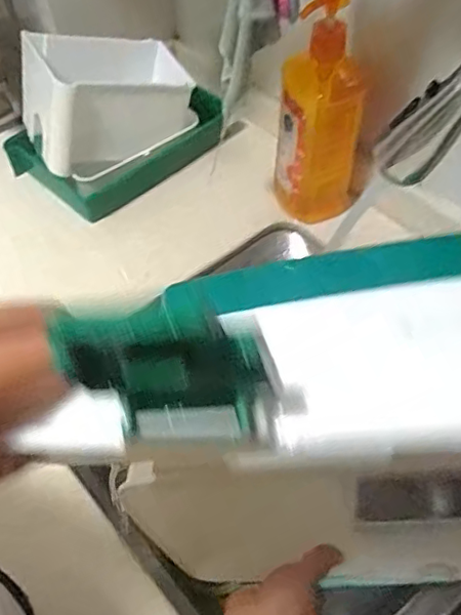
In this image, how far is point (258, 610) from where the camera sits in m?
0.45

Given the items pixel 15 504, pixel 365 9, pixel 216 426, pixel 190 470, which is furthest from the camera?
pixel 365 9

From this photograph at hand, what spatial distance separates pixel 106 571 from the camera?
485 mm

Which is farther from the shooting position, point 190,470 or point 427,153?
point 427,153

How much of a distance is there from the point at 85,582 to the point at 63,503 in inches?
2.74

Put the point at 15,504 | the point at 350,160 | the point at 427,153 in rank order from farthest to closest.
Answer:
the point at 350,160 → the point at 15,504 → the point at 427,153

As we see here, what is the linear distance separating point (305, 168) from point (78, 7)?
23.13 inches

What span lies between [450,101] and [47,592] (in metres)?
0.49

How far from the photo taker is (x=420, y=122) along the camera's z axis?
42.9 cm

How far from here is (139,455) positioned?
392 millimetres

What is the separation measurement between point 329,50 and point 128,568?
53.0 centimetres

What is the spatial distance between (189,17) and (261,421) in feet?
3.44

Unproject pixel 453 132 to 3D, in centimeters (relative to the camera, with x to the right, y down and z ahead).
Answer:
(15.2, -11.9, 42.2)

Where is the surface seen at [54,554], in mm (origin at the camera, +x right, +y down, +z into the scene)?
(-153, 215, 489)

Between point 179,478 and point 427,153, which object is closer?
point 179,478

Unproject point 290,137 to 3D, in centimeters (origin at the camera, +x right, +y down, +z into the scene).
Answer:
(6.6, -18.8, 67.6)

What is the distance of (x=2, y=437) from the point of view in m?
0.19

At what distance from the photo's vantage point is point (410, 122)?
433 millimetres

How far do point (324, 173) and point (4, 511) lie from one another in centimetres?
49.7

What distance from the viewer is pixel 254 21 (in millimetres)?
506

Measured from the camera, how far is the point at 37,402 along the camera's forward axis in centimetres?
19.4

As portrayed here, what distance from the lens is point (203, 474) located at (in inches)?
15.39

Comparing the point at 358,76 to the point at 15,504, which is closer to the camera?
the point at 15,504
